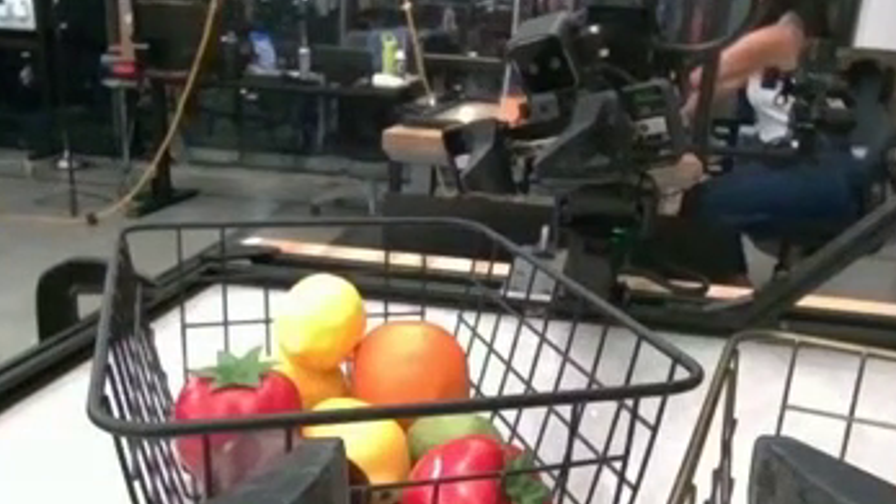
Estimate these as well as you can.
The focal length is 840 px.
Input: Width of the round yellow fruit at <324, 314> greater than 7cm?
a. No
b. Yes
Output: a.
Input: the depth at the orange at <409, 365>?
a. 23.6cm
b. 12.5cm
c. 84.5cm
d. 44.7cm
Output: d.
